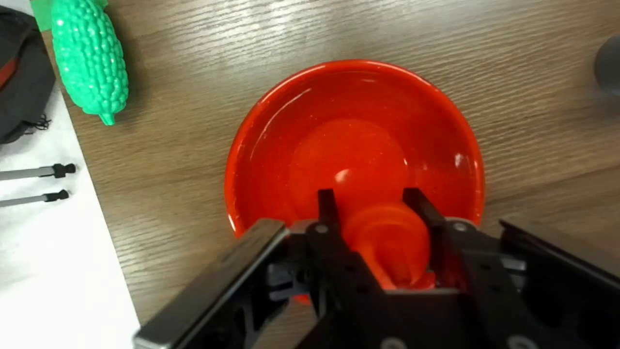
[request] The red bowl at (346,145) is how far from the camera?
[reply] ~27.1 cm
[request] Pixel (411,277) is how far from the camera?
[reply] ~12.8 cm
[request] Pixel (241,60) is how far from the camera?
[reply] ~26.7 cm
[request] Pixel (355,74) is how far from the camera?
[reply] ~21.8 cm
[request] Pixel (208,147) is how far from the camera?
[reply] ~27.9 cm
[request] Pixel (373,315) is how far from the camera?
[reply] ~7.9 cm
